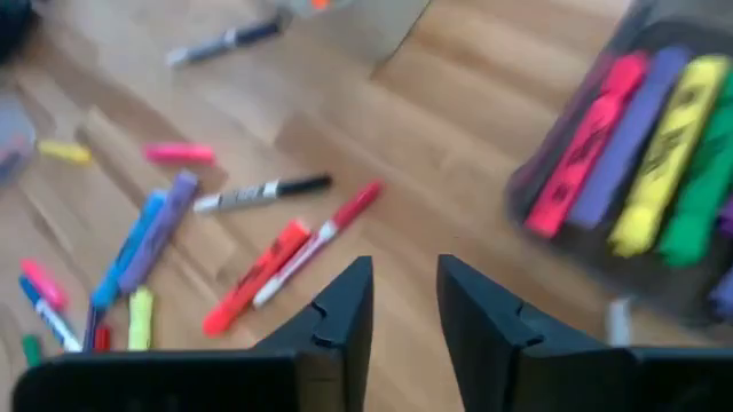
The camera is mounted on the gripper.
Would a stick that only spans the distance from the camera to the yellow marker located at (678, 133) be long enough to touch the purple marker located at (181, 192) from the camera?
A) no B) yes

A

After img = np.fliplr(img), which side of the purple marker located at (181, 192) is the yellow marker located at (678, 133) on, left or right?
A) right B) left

B

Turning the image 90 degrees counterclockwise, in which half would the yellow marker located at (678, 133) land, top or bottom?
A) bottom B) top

B

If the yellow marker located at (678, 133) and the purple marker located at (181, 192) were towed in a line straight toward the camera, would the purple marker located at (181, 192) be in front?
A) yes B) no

B

